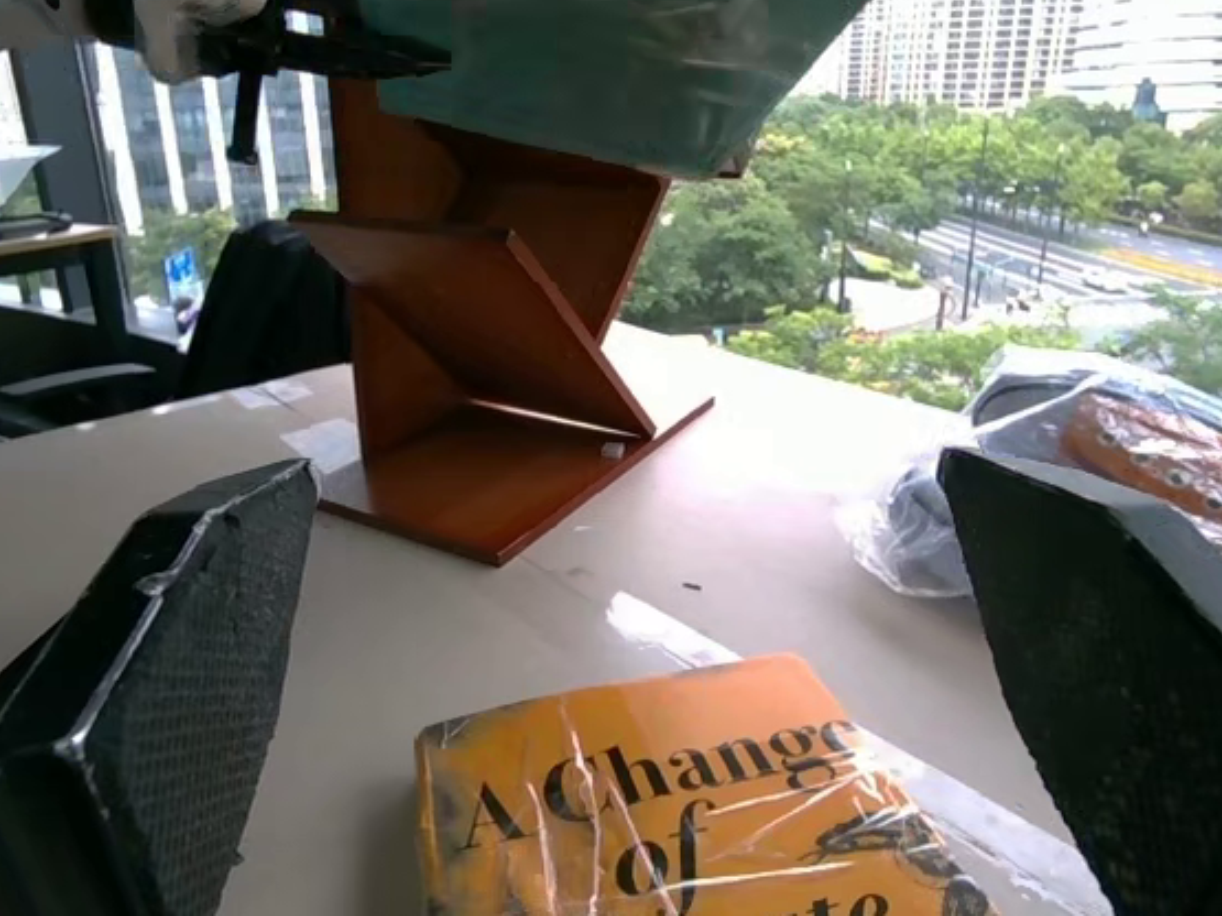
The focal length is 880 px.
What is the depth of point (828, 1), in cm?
30.9
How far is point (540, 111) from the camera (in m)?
0.38
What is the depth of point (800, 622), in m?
0.38
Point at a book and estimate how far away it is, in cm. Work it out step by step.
Pixel: (721, 789)
Opposite edges: (419, 786), (895, 786)
Size in pixels = 895 - 419 = 476 px
Actual size ≈ 13.9 cm
Distance from the camera = focal length * actual size / size in pixels = 880 * 13.9 / 476 = 25.7 cm
